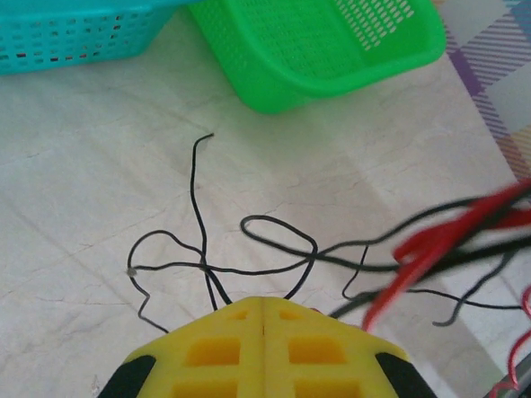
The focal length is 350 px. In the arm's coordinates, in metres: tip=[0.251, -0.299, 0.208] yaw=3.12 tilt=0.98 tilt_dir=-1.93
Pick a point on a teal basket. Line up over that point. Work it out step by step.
Teal basket: at (45, 16)
Where the gripper would land: (145, 339)
Gap right in the image ≈ -0.091 m
Gap up in the image ≈ 0.157 m
Image right, in the arm's axes = (cos(yaw), sin(yaw)) = (cos(3.12), sin(3.12)) = (-1.000, 0.022)
Image up, in the arm's axes = (-sin(yaw), cos(yaw)) = (-0.022, -1.000)
Move = gap right × image right + gap up × image up = -0.091 × (-1.000, 0.022) + 0.157 × (-0.022, -1.000) = (0.088, -0.159) m
Target = tip + move = (0.251, -0.299) + (0.088, -0.159) = (0.339, -0.458) m
Length of the move = √(0.088² + (-0.159)²) = 0.182 m
Lined up to begin with (within 0.02 m)? 0.182 ≥ 0.02, so no
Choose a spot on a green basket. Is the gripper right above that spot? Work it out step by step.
Green basket: at (296, 34)
Where the gripper would land: (145, 339)
Gap right in the image ≈ 0.130 m
Gap up in the image ≈ 0.335 m
Image right, in the arm's axes = (cos(yaw), sin(yaw)) = (cos(3.12), sin(3.12)) = (-1.000, 0.022)
Image up, in the arm's axes = (-sin(yaw), cos(yaw)) = (-0.022, -1.000)
Move = gap right × image right + gap up × image up = 0.130 × (-1.000, 0.022) + 0.335 × (-0.022, -1.000) = (-0.137, -0.332) m
Target = tip + move = (0.251, -0.299) + (-0.137, -0.332) = (0.114, -0.631) m
Length of the move = √((-0.137)² + (-0.332)²) = 0.359 m
Lined up (within 0.02 m)? 0.359 ≥ 0.02, so no
